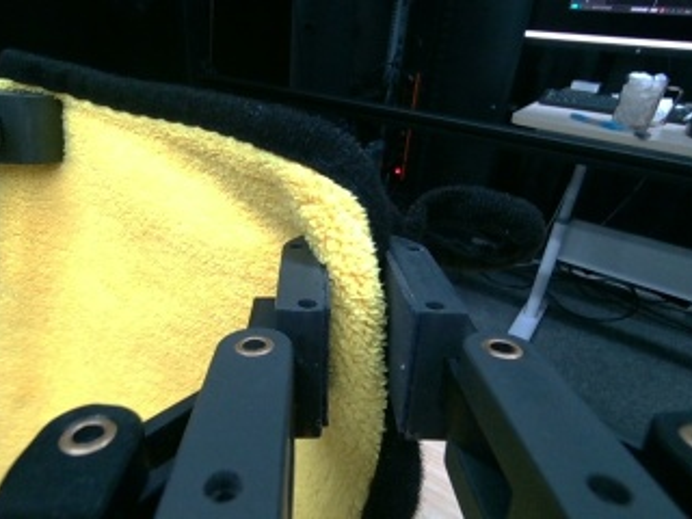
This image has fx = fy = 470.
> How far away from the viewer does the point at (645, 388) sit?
About 141.0 centimeters.
